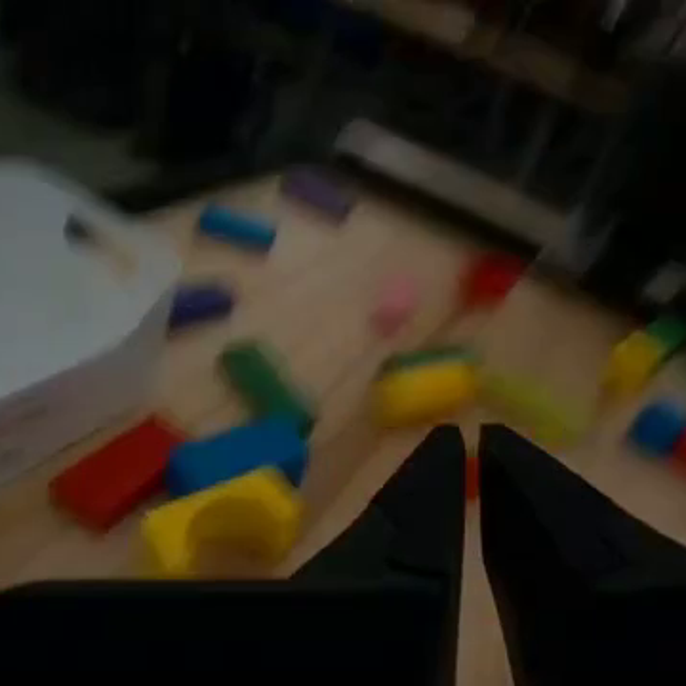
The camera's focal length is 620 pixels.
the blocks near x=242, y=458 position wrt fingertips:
Left: 3.8 inches / down: 3.9 inches / forward: 6.7 inches
